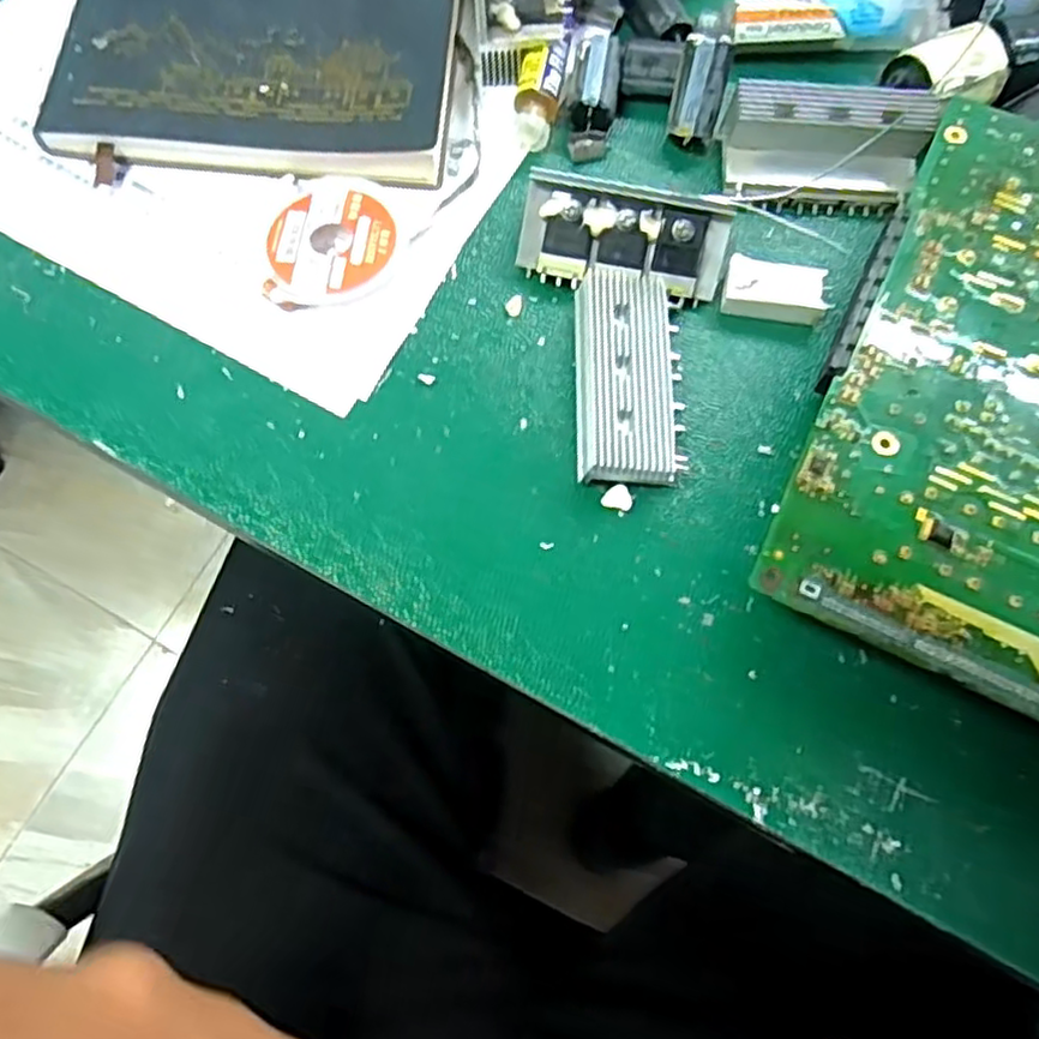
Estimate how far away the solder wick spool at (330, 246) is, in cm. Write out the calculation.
Opposite edges: (265, 245), (397, 245)
Actual size: about 4.6 cm
Size in pixels = 397 - 265 = 132 px
Focal length: about 770 px
Depth = focal length * actual size / size in pixels = 770 * 4.6 / 132 = 26.8 cm
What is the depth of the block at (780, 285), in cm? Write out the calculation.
Opposite edges: (722, 286), (828, 306)
Actual size: about 3.8 cm
Size in pixels = sqrt((828 - 722)^2 + (306 - 286)^2) = 108 px
Depth = focal length * actual size / size in pixels = 770 * 3.8 / 108 = 27.1 cm
